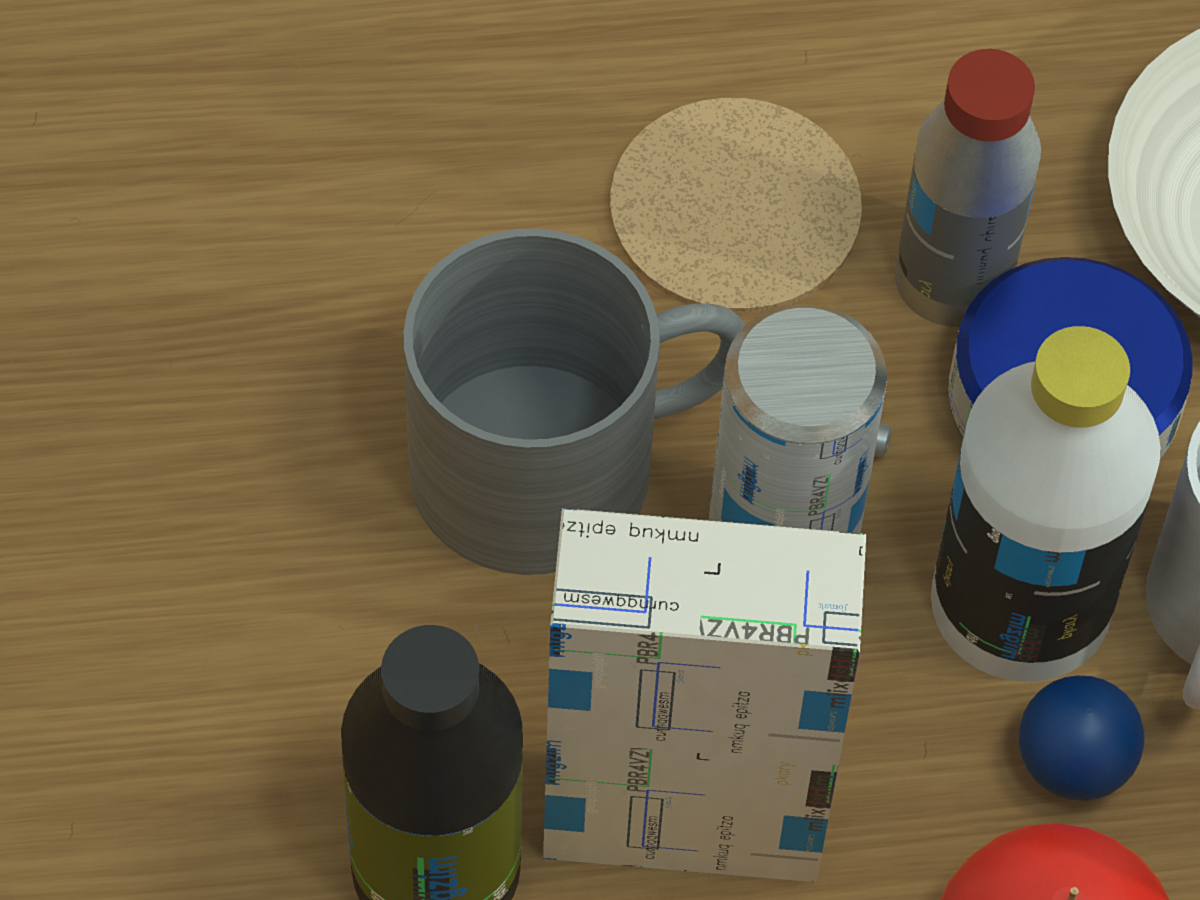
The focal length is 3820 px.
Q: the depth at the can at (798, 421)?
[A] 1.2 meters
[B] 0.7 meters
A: A
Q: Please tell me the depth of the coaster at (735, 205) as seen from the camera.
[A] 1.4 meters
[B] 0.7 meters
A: A
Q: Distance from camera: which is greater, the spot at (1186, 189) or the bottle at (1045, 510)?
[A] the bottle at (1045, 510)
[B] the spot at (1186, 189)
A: B
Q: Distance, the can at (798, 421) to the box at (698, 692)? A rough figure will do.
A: 0.1 meters.
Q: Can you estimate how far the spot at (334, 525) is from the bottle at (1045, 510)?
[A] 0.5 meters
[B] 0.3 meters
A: B
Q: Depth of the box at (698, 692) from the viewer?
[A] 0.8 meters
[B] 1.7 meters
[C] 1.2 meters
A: C
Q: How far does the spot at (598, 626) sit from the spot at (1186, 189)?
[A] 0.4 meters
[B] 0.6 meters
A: A
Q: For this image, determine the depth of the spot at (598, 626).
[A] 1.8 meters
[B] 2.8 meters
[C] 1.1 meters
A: C
